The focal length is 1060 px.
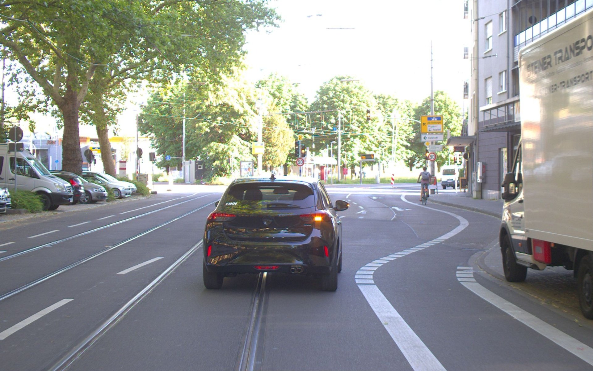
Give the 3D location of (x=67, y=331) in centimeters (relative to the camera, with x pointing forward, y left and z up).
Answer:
(1000, 214, -141)

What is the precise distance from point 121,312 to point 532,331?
430 cm

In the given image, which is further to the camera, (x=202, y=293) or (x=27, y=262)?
(x=27, y=262)

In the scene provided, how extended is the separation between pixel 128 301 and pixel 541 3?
38509 mm

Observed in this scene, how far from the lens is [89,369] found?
26.5ft

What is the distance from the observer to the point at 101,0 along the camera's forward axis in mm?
39264

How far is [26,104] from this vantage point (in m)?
67.7

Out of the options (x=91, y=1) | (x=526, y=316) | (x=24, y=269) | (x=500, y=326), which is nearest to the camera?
(x=500, y=326)

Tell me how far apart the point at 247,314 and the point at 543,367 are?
3.75 metres

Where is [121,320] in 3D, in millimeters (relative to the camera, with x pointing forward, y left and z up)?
(10731, 1756, -1397)

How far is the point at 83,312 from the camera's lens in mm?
11296

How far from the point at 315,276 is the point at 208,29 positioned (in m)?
52.3

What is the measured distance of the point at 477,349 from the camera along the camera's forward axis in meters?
9.15

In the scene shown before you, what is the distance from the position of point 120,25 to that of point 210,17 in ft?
64.9

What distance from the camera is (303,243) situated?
12.5m

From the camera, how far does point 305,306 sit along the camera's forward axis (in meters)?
11.8

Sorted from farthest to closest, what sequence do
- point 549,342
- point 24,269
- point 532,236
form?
point 24,269
point 532,236
point 549,342

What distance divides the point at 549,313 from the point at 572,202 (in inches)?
49.8

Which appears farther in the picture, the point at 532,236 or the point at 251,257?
the point at 532,236

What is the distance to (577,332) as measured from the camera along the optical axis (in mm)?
10398

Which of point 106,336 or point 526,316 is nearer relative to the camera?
point 106,336

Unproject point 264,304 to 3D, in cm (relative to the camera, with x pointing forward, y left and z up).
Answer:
(1237, 35, -143)

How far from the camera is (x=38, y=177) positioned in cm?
4148
